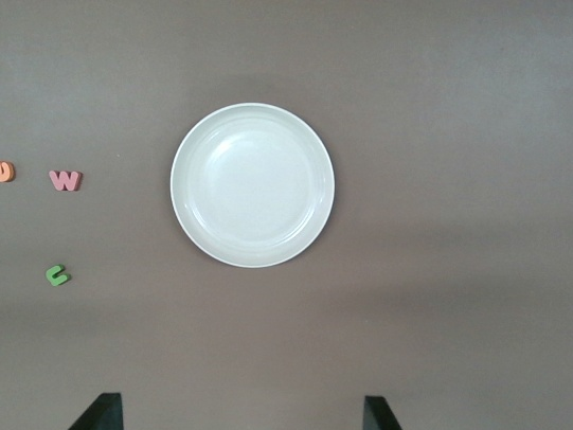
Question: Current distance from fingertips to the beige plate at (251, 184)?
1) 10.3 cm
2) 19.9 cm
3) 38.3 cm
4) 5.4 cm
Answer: 3

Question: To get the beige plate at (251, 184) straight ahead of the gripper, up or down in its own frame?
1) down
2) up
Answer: 2

